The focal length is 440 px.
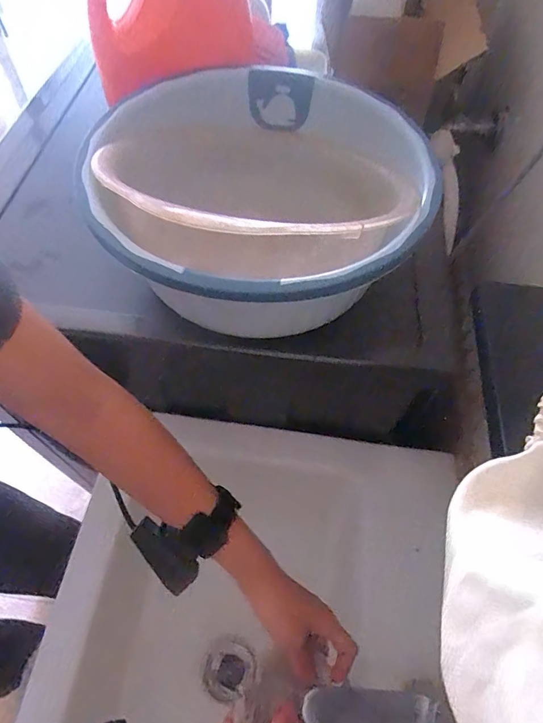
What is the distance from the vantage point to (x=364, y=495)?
1.797ft

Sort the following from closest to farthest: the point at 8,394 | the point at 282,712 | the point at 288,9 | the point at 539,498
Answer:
the point at 539,498, the point at 8,394, the point at 282,712, the point at 288,9

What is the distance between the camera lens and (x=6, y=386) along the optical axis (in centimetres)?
29.3

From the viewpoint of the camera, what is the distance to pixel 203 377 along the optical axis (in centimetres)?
50.2

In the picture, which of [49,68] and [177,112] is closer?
[177,112]

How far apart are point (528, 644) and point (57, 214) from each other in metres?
0.571

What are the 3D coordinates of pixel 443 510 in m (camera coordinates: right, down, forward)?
(0.201, 0.174, 0.518)

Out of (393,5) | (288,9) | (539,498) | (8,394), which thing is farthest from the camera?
(288,9)

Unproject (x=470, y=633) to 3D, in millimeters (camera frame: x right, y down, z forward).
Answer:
(74, 101, 165)

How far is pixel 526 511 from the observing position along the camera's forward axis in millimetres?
204

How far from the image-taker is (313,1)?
28.27 inches

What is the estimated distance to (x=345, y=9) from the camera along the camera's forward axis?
58.7 centimetres

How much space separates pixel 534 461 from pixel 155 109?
0.491 metres

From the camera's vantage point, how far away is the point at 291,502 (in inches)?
21.84

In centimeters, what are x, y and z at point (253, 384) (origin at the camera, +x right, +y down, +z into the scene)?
(-2.1, 2.7, 51.4)

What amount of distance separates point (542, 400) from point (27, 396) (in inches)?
12.30

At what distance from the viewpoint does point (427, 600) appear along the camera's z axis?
1.580ft

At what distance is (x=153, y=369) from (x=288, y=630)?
0.294 metres

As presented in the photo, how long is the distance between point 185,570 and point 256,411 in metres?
0.216

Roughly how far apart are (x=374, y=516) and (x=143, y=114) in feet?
1.737

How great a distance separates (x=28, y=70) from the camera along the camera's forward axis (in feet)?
2.790

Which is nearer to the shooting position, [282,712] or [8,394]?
[8,394]
